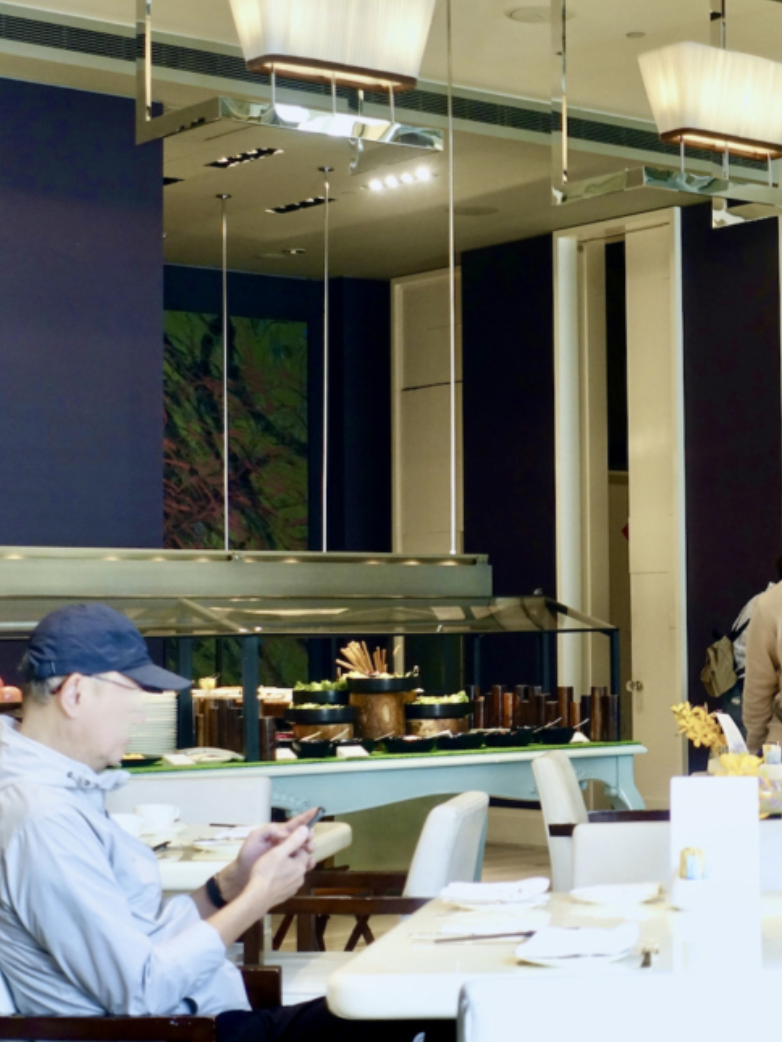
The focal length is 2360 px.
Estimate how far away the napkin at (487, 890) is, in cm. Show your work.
Endpoints: (438, 896), (548, 889)
Real size ≈ 18.4 cm
Size in pixels = √((548 − 438)² + (896 − 889)²) = 110 px
Distance = focal length × real size ÷ size in pixels = 2360 × 18.4 ÷ 110 = 394.8 cm
